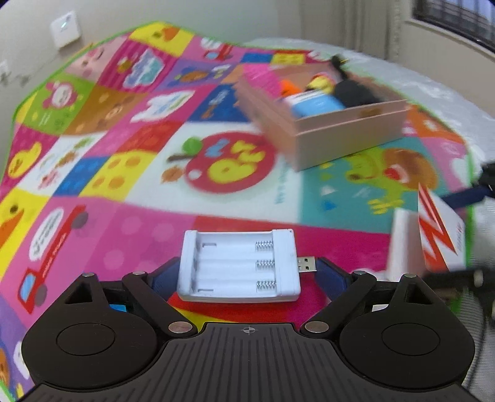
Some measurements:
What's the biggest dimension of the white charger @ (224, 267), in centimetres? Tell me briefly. Around 7.2 centimetres long.
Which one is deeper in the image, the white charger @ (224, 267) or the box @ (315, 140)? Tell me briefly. The box is further away.
